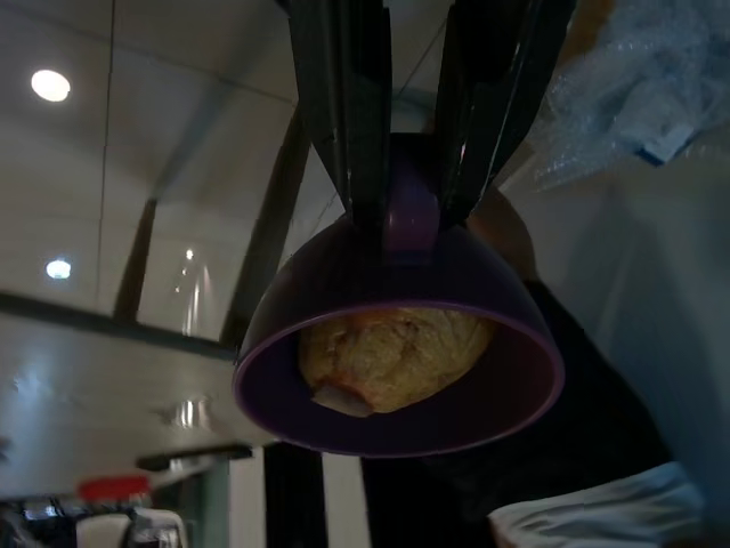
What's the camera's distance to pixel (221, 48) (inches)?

34.9 in

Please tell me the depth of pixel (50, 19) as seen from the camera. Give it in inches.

32.3 in

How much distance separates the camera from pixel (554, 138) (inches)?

28.5 in

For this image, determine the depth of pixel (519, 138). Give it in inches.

2.9 in

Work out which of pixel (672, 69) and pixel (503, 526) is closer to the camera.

pixel (672, 69)

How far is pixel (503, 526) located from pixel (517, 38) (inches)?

36.9 in

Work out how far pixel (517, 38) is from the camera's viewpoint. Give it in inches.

2.4 in

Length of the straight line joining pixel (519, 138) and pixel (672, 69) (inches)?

29.5 in

